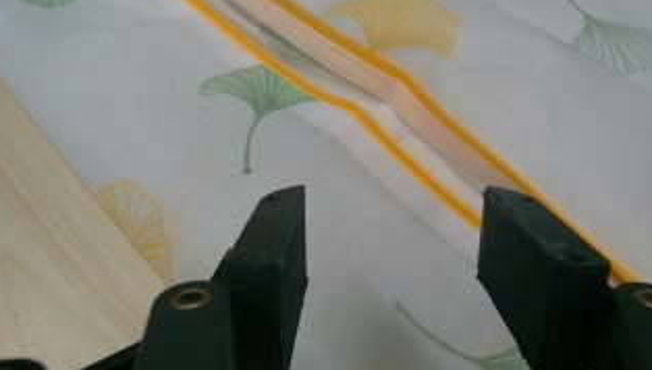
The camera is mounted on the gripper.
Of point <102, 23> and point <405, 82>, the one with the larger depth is point <102, 23>.
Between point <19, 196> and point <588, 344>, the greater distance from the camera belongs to point <19, 196>.
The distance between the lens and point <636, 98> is 17.7cm.
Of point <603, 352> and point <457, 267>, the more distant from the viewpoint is point <457, 267>.
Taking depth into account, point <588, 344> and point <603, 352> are 0.3cm apart.
